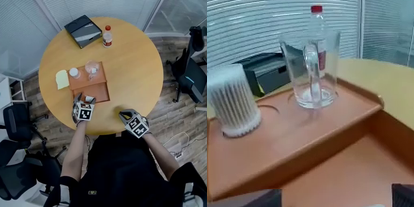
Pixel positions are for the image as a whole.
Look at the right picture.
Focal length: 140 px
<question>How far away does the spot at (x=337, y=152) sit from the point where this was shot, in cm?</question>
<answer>20</answer>
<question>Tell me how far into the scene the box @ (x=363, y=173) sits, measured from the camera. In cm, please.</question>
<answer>17</answer>
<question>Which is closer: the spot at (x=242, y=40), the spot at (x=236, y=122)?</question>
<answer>spot at (x=236, y=122)</answer>
